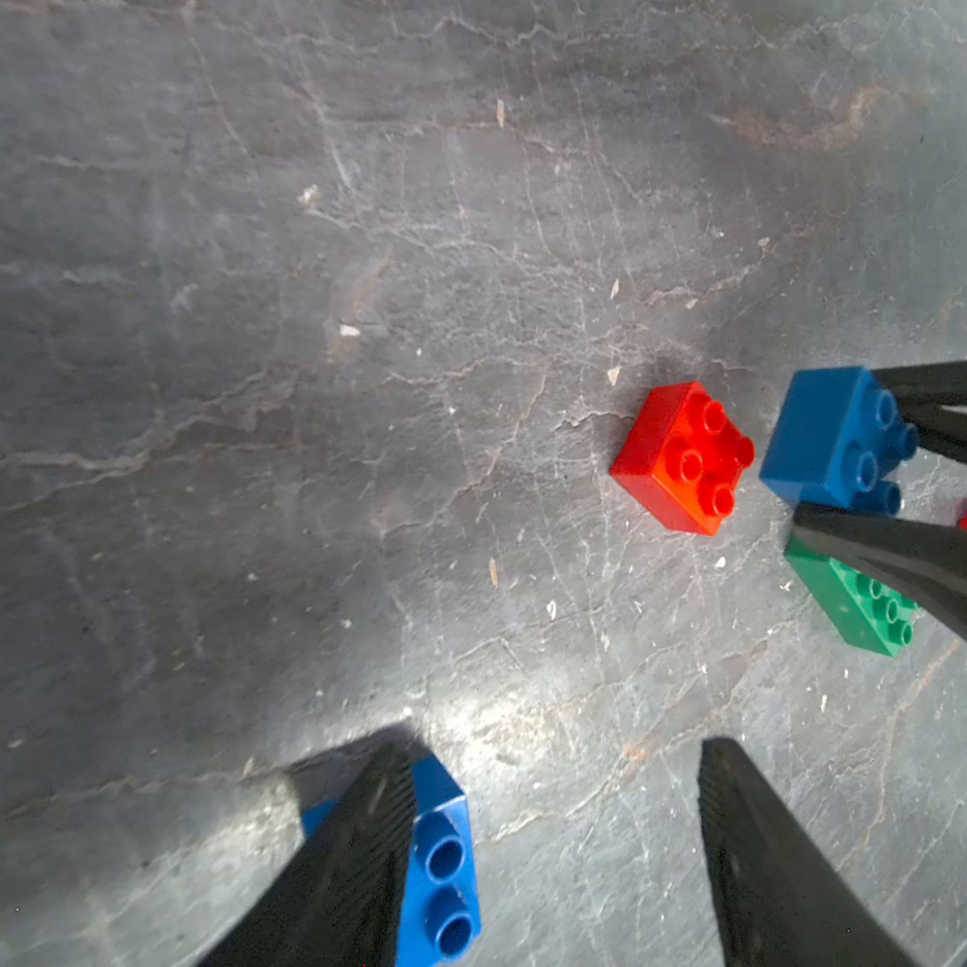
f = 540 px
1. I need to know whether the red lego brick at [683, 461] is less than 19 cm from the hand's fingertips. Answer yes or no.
yes
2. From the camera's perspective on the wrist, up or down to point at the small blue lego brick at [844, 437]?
up
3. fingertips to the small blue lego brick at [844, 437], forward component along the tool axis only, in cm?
~6.0 cm
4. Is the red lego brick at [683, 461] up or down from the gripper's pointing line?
up
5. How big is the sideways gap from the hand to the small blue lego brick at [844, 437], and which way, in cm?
right by 7.3 cm
